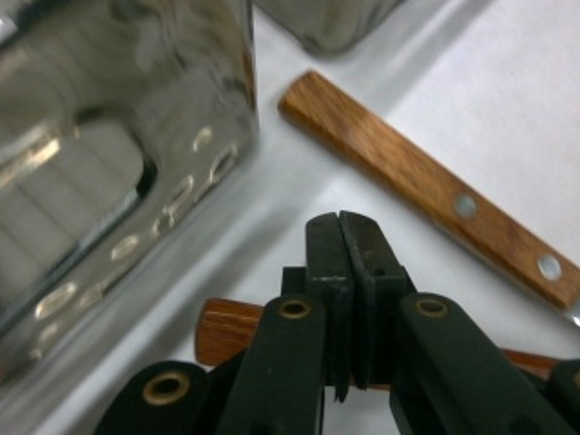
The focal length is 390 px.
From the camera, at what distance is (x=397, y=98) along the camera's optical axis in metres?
0.128

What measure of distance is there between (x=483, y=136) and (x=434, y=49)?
0.035m

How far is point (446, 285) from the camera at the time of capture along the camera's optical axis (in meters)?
0.111

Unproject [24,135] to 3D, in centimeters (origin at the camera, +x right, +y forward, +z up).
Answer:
(-3.2, 4.9, 1.0)

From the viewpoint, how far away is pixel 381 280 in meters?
0.071

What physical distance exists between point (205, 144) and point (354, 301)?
49 millimetres

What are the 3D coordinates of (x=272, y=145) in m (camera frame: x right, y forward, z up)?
(-0.005, 0.121, 0.022)

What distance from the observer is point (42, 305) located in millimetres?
79

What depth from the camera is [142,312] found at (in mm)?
106

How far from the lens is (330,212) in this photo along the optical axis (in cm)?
11.5

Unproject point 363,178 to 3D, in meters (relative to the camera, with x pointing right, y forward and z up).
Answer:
(0.022, 0.119, 0.012)

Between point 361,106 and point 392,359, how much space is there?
7.2 centimetres

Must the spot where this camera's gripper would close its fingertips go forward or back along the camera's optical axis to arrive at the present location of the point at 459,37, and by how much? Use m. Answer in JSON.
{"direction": "forward", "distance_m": 0.023}

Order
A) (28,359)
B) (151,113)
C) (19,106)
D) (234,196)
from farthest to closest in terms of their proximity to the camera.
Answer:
(234,196)
(28,359)
(151,113)
(19,106)

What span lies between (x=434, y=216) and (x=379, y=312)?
0.046 m

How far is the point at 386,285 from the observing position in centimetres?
7.1

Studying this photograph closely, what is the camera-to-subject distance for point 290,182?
118 millimetres

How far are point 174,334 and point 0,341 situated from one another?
0.127 feet

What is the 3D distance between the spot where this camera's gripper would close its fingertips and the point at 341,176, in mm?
21

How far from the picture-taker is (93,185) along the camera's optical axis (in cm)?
6.8

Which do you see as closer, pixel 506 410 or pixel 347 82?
pixel 506 410

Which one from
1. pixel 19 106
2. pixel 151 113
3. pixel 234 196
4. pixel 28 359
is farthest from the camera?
pixel 234 196

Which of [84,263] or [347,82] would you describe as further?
[347,82]

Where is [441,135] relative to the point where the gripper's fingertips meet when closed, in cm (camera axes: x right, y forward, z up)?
(3.4, 1.1, 3.4)

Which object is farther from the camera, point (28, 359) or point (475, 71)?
point (475, 71)

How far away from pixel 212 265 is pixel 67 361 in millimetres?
43

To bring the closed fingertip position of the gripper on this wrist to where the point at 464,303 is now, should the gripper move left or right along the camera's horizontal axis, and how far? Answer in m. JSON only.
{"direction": "right", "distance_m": 0.035}
